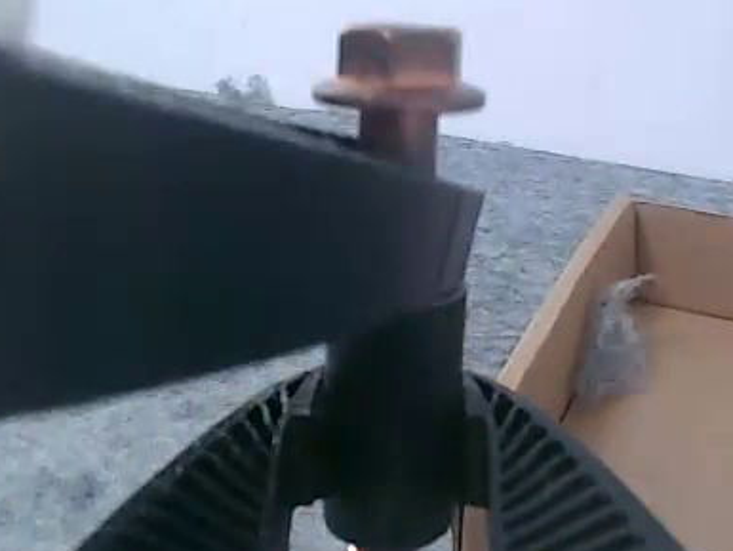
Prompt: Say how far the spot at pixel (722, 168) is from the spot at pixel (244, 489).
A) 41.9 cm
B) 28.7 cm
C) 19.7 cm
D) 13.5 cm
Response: A

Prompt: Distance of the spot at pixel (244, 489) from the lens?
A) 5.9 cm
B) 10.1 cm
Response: B

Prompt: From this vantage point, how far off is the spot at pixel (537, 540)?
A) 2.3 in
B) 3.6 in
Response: B

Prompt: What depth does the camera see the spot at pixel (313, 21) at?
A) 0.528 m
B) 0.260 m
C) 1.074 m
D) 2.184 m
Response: A

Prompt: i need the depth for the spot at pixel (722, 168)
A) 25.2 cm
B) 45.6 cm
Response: B

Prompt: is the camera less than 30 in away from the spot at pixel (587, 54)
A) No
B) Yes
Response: B

